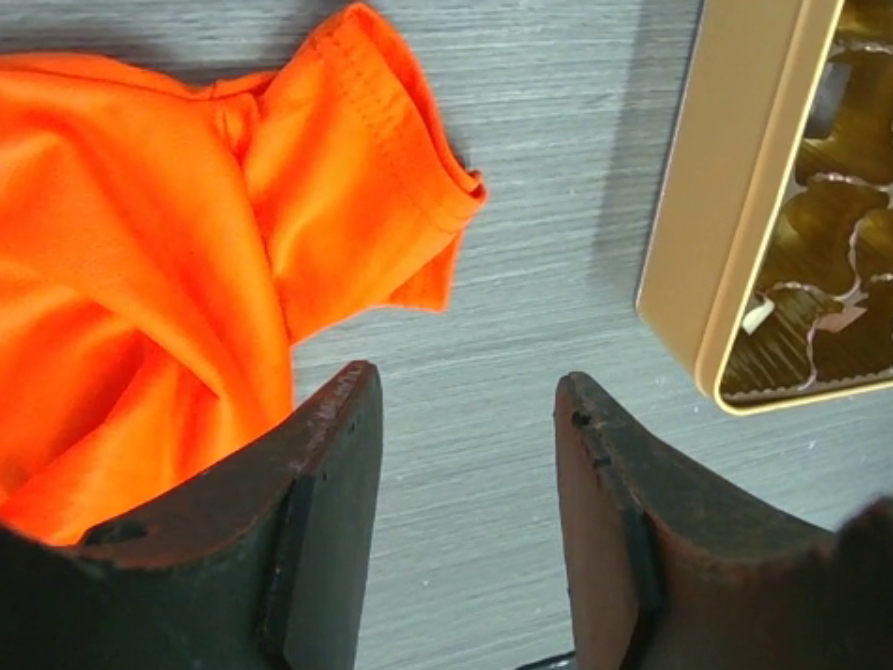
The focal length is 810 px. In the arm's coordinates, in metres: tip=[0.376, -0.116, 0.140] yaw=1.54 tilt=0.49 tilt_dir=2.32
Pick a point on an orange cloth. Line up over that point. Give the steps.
Orange cloth: at (17, 265)
Where the gripper would land: (343, 172)
Error right in the image ~ -0.089 m
Error up in the image ~ -0.014 m
Image right, in the arm's axes = (cos(yaw), sin(yaw)) = (cos(1.54), sin(1.54)) = (0.031, 1.000)
Image up, in the arm's axes = (-sin(yaw), cos(yaw)) = (-1.000, 0.031)
Move = error right * image right + error up * image up = -0.089 * (0.031, 1.000) + (-0.014) * (-1.000, 0.031) = (0.011, -0.089) m
Goal = tip + move = (0.376, -0.116) + (0.011, -0.089) = (0.387, -0.205) m
Length of the move = sqrt(0.011**2 + (-0.089)**2) = 0.090 m
Lined up already (within 0.02 m)? 0.090 >= 0.02, so no
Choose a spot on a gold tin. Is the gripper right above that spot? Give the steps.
Gold tin: at (845, 124)
Where the gripper would land: (343, 172)
Error right in the image ~ 0.163 m
Error up in the image ~ 0.000 m
Image right, in the arm's axes = (cos(yaw), sin(yaw)) = (cos(1.54), sin(1.54)) = (0.031, 1.000)
Image up, in the arm's axes = (-sin(yaw), cos(yaw)) = (-1.000, 0.031)
Move = error right * image right + error up * image up = 0.163 * (0.031, 1.000) + 0.000 * (-1.000, 0.031) = (0.005, 0.163) m
Goal = tip + move = (0.376, -0.116) + (0.005, 0.163) = (0.381, 0.047) m
Length of the move = sqrt(0.005**2 + 0.163**2) = 0.163 m
Lined up (within 0.02 m)? 0.163 >= 0.02, so no
